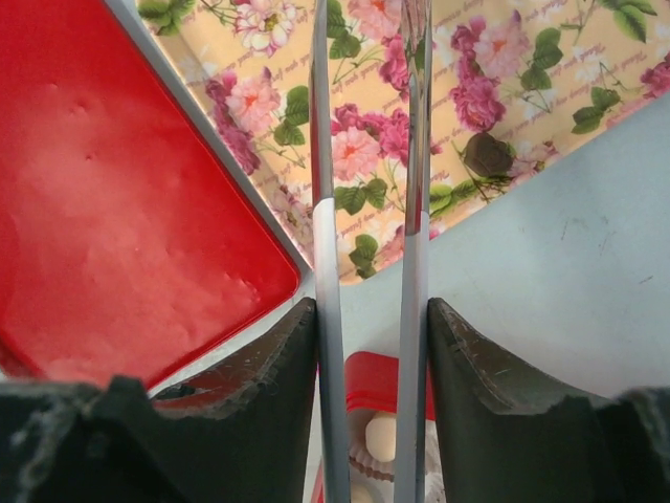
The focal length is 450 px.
(1) Which thirds line would the red lid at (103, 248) have to cross the centre of the frame to reach: right or left? Answer in JSON.
Solution: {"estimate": "right"}
(2) Sharing only one half of the picture, right or left, which half would mostly show the red lid? Answer in JSON.
Solution: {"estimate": "left"}
